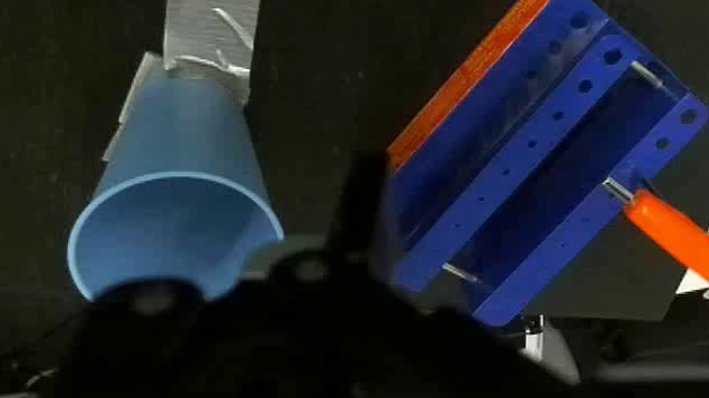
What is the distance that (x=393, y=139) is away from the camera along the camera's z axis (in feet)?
1.748

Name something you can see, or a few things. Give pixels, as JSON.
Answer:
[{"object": "orange-handled screwdriver", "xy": [684, 239]}]

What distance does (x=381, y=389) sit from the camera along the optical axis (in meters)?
0.100

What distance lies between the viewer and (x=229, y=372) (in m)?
0.112

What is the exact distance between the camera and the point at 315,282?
0.113 m
